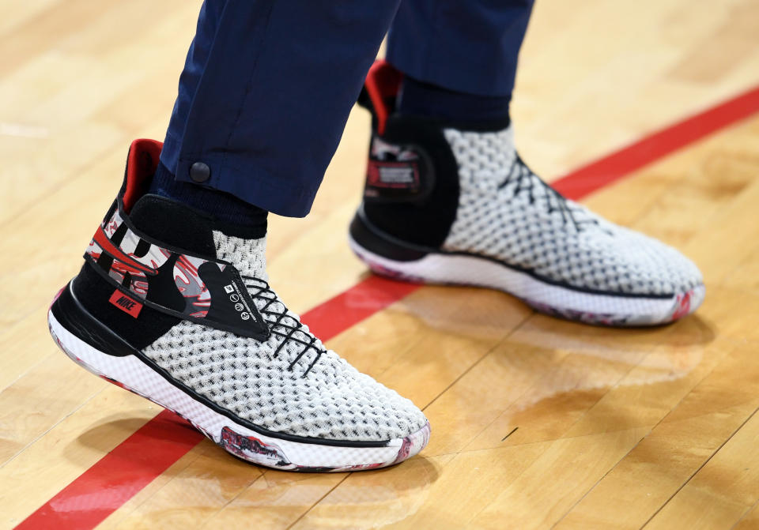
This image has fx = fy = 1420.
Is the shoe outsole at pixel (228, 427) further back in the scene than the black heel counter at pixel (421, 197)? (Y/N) N
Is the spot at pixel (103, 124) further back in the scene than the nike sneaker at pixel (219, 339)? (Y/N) Y
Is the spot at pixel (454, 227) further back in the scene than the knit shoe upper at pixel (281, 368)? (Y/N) Y
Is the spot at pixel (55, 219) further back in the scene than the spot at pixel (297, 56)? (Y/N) Y
